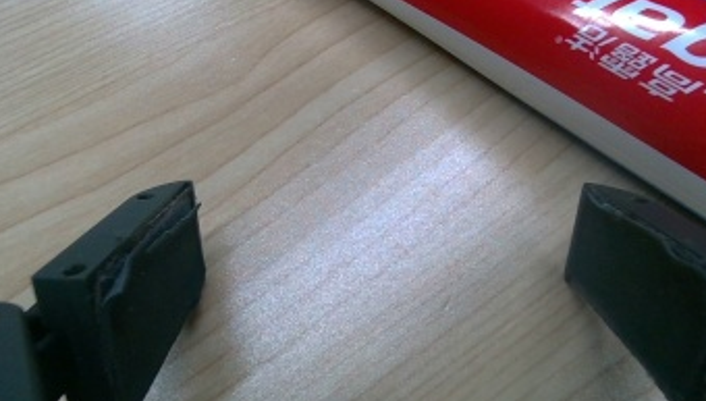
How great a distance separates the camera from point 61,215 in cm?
10.8

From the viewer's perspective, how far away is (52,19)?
0.444 ft

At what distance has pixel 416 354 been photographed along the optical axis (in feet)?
0.311

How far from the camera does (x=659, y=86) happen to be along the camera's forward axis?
91 mm

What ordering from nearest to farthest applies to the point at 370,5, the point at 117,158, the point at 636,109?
the point at 636,109
the point at 117,158
the point at 370,5

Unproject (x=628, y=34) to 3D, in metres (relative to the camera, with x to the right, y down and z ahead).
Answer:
(0.057, -0.034, 0.093)

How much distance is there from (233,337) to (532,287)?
0.221 feet

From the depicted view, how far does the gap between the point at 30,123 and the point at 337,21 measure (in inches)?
3.48

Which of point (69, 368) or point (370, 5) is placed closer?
point (69, 368)

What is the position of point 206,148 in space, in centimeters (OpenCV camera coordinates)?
(-3.7, -1.3, 11.6)

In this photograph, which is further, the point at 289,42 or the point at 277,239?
the point at 289,42

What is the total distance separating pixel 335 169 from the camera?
0.374 ft

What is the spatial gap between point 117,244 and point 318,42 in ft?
0.285

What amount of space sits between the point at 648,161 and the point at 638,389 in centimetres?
4.9

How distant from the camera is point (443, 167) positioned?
115 mm

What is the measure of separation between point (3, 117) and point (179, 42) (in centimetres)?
5.0

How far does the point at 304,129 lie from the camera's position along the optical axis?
11.9 centimetres

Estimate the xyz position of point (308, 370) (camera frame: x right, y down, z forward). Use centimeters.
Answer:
(-0.9, 3.6, 9.3)

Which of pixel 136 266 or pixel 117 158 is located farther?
pixel 117 158

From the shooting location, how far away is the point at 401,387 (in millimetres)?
92

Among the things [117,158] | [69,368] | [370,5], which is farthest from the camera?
[370,5]

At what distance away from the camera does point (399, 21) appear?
0.137 m

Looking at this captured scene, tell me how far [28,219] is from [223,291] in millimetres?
51
